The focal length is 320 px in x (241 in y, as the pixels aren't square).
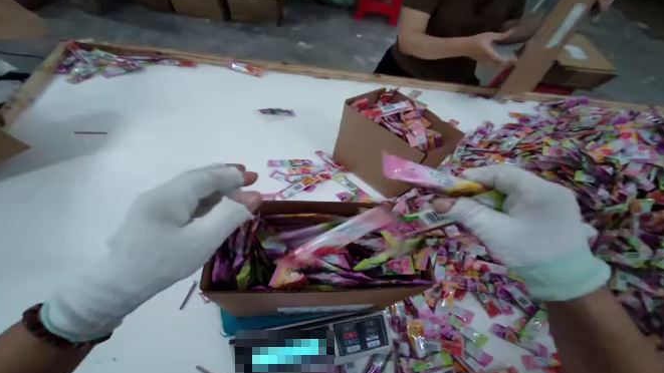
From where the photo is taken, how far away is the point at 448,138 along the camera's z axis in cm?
73.0

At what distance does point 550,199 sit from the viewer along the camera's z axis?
0.207m

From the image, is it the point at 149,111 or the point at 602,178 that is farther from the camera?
the point at 149,111

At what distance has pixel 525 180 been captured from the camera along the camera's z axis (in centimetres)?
21.5

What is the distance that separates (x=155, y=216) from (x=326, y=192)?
2.027 feet

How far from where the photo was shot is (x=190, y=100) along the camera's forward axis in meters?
0.979

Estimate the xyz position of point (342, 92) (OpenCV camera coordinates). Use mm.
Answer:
(34, -382, 1078)

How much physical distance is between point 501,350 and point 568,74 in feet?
4.825

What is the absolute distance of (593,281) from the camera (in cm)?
19.4

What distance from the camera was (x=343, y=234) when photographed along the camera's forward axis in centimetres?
27.5

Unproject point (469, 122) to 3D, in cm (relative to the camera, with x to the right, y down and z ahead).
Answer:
(46.1, -27.9, 112.4)

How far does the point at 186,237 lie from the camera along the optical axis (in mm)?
202

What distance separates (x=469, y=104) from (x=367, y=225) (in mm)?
1103

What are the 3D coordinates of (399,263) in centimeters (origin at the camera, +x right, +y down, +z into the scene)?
(7.8, 11.8, 35.5)

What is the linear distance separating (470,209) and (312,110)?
2.788 ft

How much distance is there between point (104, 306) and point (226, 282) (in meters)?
0.160

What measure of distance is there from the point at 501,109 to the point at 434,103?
239 mm

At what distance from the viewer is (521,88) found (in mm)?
1108

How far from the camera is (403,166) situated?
229 mm
